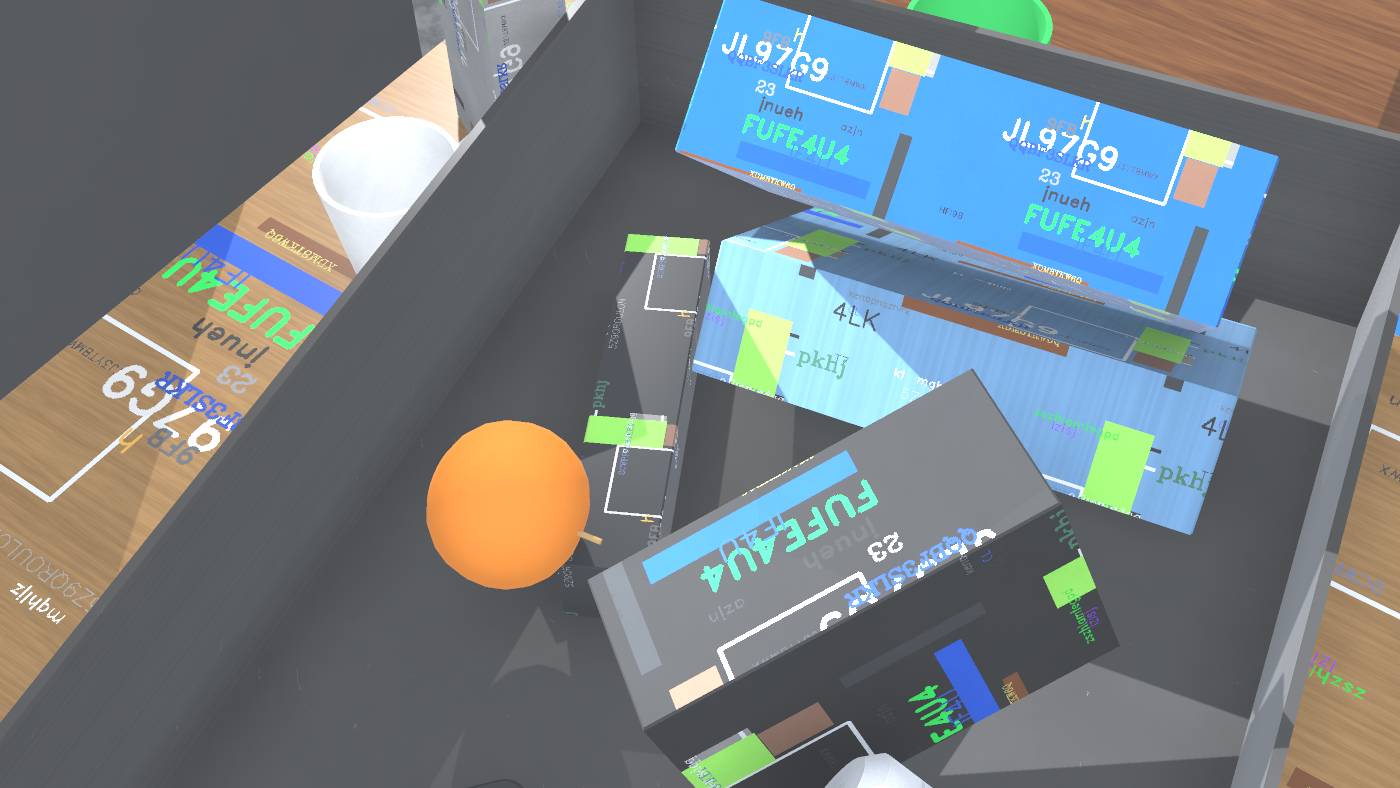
> please estimate depth for the box near (640,408)
About 30 inches.
> What's the z-distance of pixel (1141,708) from the camera?
About 28 inches.
> Tell me how far into the scene pixel (395,753) sits, measured from the camera.
About 28 inches.
> Which sits further from the lens, pixel (477,617) or pixel (564,263)?
Pixel (564,263).
